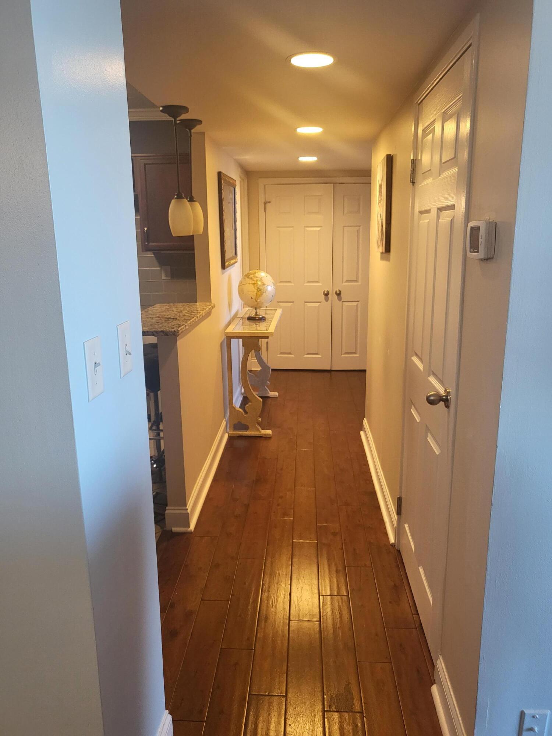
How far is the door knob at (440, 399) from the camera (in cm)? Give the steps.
Endpoints: (425, 399), (451, 399)
True size ≈ 8.1 cm
Size in the image = 451 - 425 = 26 px
Focal length ≈ 550 px
Distance from the camera = focal length · true size / size in the image = 550 · 8.1 / 26 = 171.3 cm
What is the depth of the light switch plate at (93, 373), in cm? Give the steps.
Endpoints: (91, 338), (96, 397)
True size ≈ 11.6 cm
Size in the image = √((96 - 91)² + (397 - 338)²) = 59 px
Distance from the camera = focal length · true size / size in the image = 550 · 11.6 / 59 = 108.1 cm
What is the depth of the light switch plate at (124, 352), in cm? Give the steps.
Endpoints: (123, 322), (126, 374)
True size ≈ 11.6 cm
Size in the image = √((126 - 123)² + (374 - 322)²) = 52 px
Distance from the camera = focal length · true size / size in the image = 550 · 11.6 / 52 = 122.7 cm
